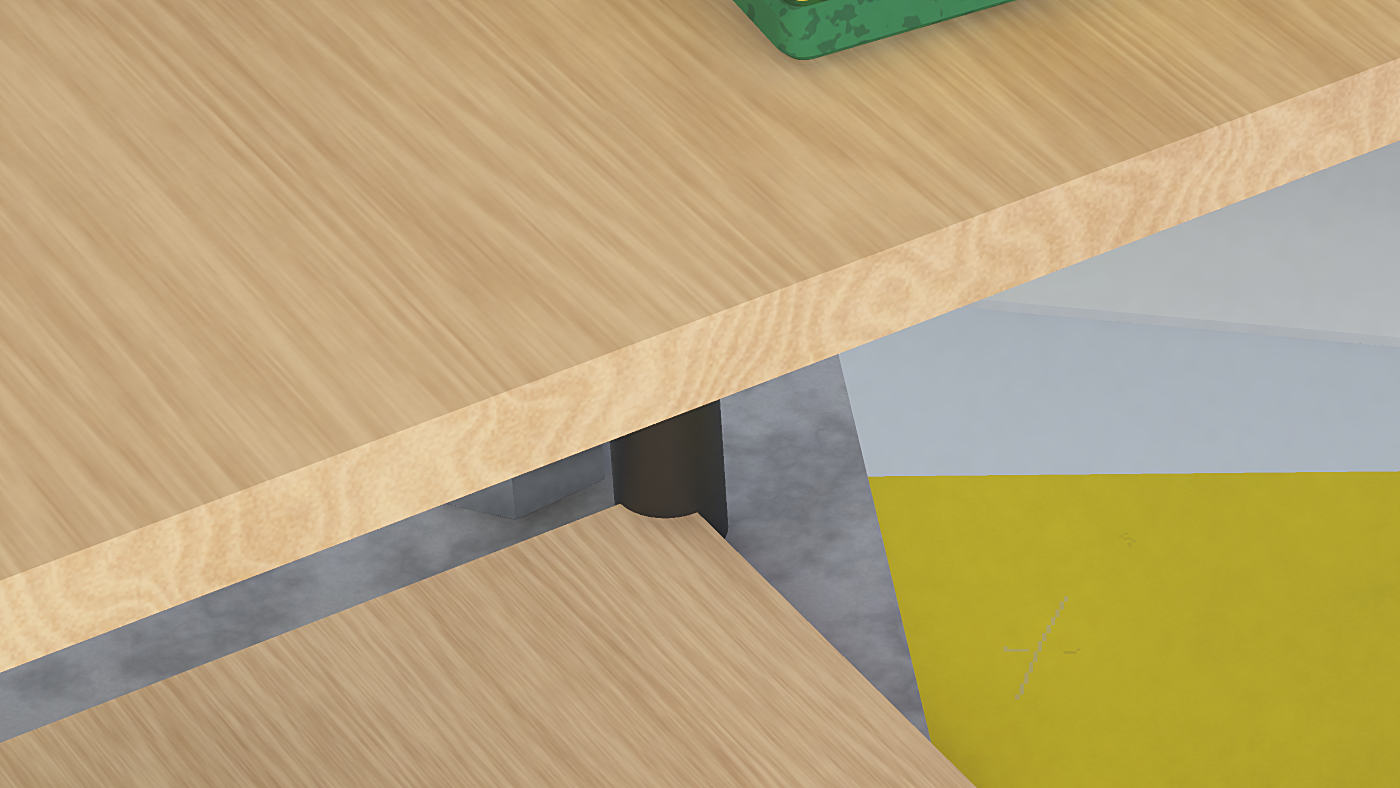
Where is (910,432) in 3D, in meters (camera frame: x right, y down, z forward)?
(0.097, 0.018, 2.577)

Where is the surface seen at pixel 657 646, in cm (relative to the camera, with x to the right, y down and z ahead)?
(-0.7, 4.1, 90.3)

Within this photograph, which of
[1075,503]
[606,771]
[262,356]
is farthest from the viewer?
[1075,503]

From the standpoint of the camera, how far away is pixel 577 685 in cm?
89.6

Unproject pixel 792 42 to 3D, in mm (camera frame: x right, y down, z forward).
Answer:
(9, -34, 533)

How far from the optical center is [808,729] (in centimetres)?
88.4

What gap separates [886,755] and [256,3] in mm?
349

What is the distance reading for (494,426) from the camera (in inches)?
19.45

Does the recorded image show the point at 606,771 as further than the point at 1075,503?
No

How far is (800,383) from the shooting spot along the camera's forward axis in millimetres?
977

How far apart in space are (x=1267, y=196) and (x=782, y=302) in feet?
7.299

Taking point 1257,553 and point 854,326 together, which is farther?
point 1257,553

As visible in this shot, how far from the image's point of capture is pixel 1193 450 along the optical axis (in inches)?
100.53

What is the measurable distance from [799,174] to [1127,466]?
6.682 feet

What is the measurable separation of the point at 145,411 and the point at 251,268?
2.3 centimetres

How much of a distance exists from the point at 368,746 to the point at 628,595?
55mm

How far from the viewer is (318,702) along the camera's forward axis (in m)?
0.896

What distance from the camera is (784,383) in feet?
3.208

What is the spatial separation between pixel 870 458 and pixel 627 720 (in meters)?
1.677

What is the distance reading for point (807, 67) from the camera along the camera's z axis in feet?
1.752

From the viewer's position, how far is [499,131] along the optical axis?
52.8 centimetres

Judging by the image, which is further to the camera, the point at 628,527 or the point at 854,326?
the point at 628,527

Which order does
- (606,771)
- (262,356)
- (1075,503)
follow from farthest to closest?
(1075,503), (606,771), (262,356)
